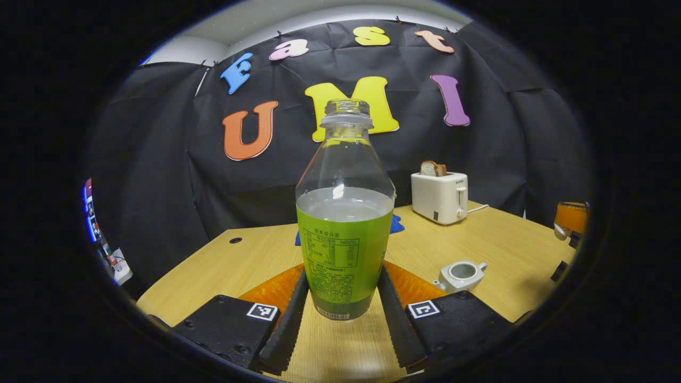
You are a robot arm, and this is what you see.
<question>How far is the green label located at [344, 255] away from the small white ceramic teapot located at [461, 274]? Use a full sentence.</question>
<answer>The 3D distance between the green label located at [344, 255] and the small white ceramic teapot located at [461, 274] comes to 21.8 centimetres.</answer>
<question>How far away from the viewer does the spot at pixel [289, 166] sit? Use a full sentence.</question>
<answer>The z-distance from the camera to the spot at pixel [289, 166] is 59.3 centimetres.</answer>
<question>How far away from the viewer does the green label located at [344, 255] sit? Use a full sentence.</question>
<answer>Along the camera's viewing axis, the green label located at [344, 255] is 8.1 centimetres out.</answer>
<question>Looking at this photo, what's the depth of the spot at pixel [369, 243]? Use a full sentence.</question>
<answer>The camera sees the spot at pixel [369, 243] at a depth of 8.2 centimetres.</answer>
